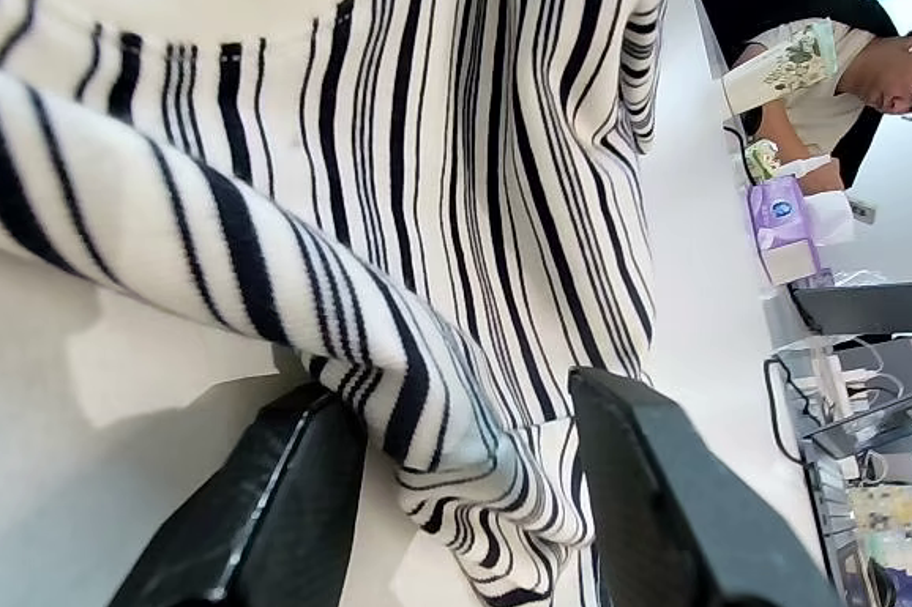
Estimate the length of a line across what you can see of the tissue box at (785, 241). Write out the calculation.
True size ≈ 15.2 cm
Edges: (769, 182), (796, 279)
Size in the image = √((796 - 769)² + (279 - 182)²) = 101 px
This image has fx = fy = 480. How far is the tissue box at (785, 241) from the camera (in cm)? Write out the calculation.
Distance = focal length × true size / size in the image = 480 × 15.2 / 101 = 72.2 cm
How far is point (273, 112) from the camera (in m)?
0.093
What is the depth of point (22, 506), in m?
0.063
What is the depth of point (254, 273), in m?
0.068
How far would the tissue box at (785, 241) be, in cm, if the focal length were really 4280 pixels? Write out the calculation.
Distance = focal length × true size / size in the image = 4280 × 15.2 / 101 = 644.1 cm
